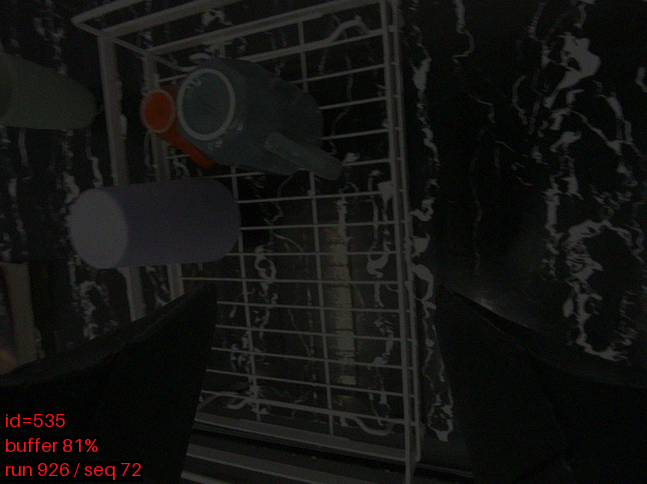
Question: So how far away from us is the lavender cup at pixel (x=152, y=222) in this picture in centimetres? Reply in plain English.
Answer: I'd estimate 30.1 centimetres.

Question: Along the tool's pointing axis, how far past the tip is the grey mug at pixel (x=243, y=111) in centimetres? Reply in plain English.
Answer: Around 15.4 centimetres to go.

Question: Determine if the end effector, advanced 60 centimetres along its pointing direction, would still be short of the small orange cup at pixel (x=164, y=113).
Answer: no

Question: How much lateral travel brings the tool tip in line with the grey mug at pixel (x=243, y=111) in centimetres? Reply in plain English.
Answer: Probably 5.3 centimetres left.

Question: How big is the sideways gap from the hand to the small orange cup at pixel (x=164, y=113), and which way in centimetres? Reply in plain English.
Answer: For the small orange cup at pixel (x=164, y=113): 14.2 centimetres left.

